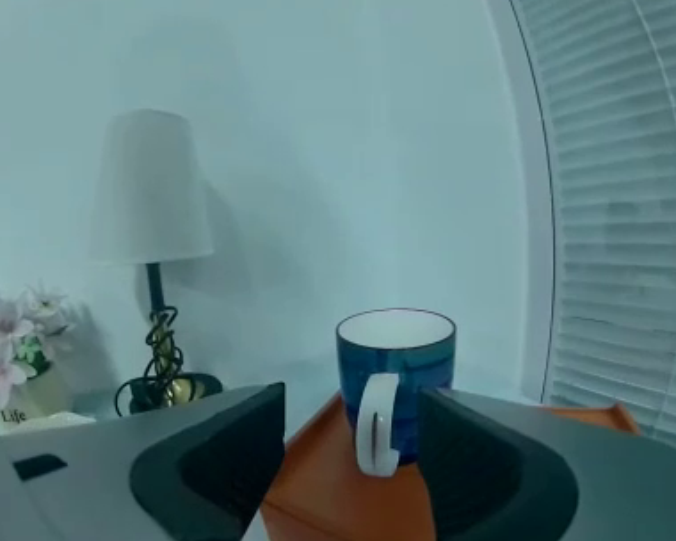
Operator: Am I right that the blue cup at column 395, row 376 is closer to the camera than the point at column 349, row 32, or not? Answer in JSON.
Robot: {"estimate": true}
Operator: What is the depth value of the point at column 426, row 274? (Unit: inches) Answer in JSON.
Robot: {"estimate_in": 18.1}
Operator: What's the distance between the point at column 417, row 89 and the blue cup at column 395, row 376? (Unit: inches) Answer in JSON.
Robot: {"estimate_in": 18.8}
